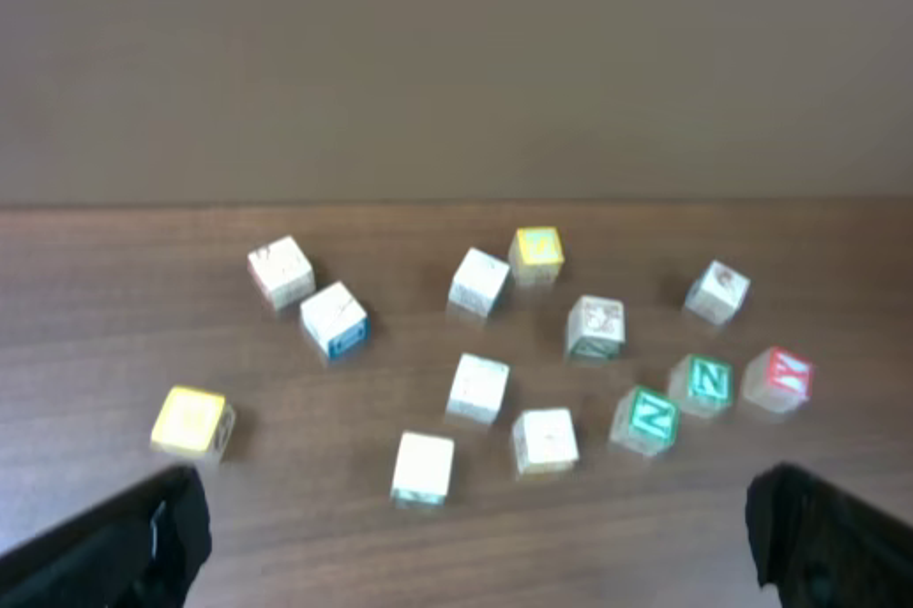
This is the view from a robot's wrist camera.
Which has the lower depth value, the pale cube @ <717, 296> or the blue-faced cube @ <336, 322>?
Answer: the blue-faced cube
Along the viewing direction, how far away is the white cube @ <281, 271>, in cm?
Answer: 36.2cm
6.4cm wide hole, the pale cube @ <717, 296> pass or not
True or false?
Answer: true
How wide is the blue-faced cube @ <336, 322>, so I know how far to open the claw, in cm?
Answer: 3.5cm
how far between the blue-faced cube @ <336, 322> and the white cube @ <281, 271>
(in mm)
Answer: 51mm
